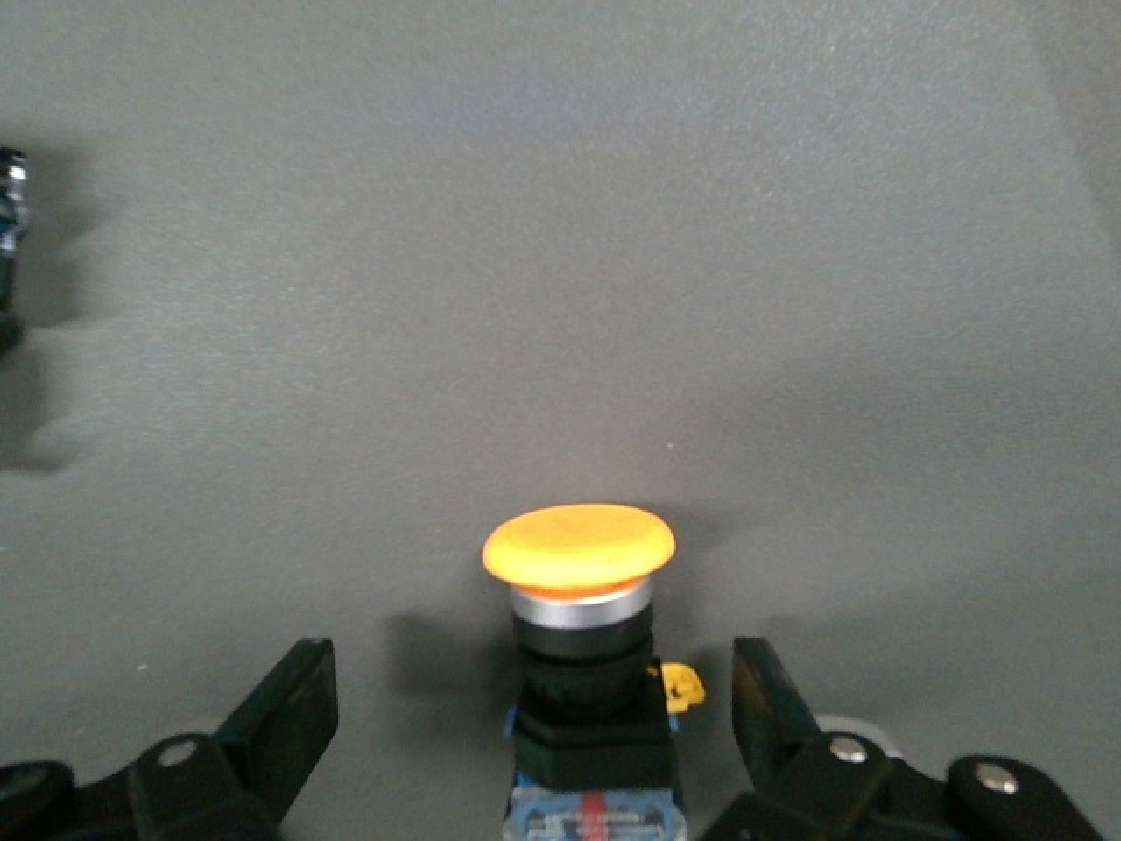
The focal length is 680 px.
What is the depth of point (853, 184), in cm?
15.2
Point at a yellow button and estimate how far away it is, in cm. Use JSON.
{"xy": [578, 549], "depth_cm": 13.5}
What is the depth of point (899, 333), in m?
0.154
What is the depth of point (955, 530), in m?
0.158
